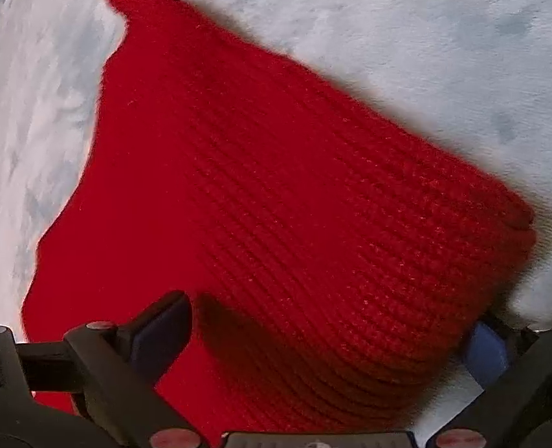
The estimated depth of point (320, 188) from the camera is 169mm.
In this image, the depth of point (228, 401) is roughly 176mm.
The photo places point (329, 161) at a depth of 167mm.
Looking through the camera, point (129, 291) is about 242mm away.
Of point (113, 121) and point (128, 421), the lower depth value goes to point (128, 421).
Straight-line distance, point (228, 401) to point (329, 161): 98mm.
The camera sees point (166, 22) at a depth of 237mm.
